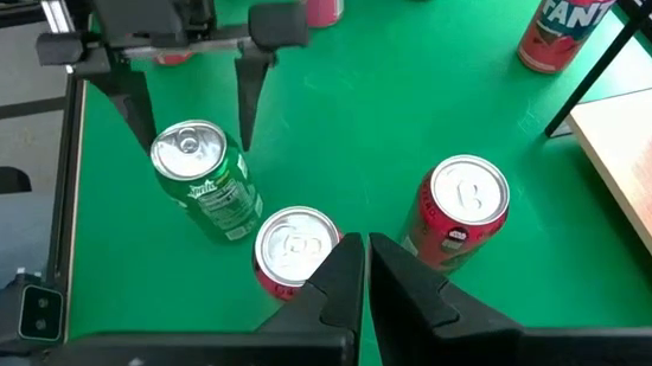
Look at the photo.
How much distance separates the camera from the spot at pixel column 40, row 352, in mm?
331 mm
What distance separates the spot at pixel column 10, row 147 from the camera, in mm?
1388 mm
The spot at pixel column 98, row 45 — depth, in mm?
266 mm
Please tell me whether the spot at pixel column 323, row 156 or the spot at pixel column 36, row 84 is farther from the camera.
The spot at pixel column 36, row 84
